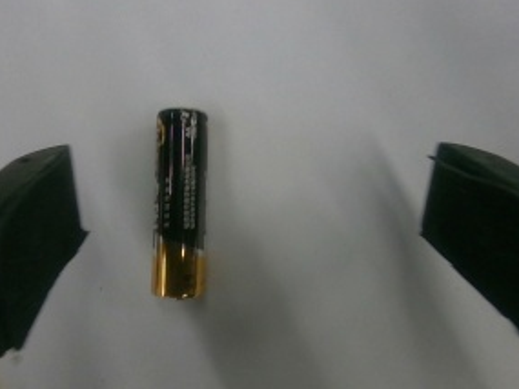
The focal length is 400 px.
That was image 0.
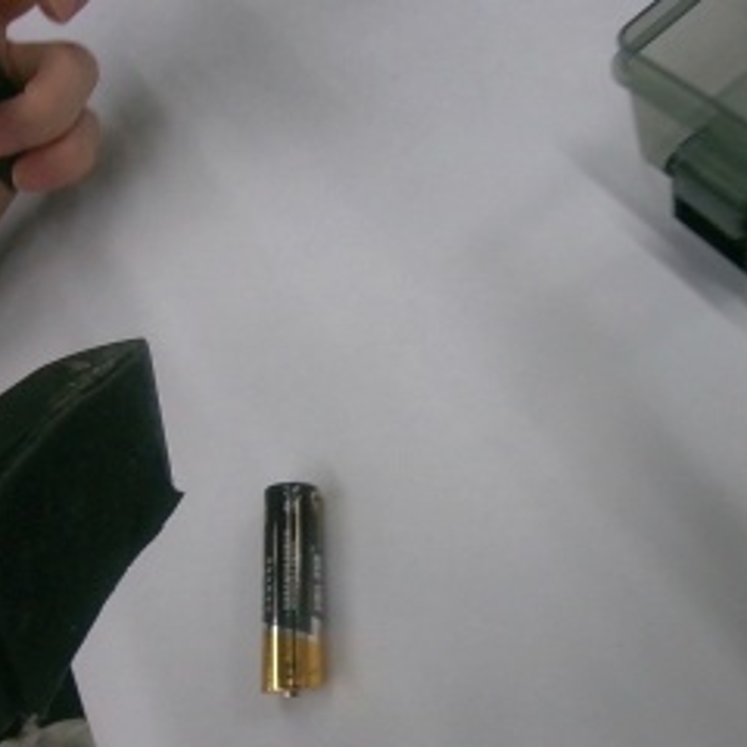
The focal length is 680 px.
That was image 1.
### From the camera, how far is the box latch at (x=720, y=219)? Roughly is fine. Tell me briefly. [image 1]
Estimated at 0.15 metres.

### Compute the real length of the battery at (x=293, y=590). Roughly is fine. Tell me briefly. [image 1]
0.05 metres.

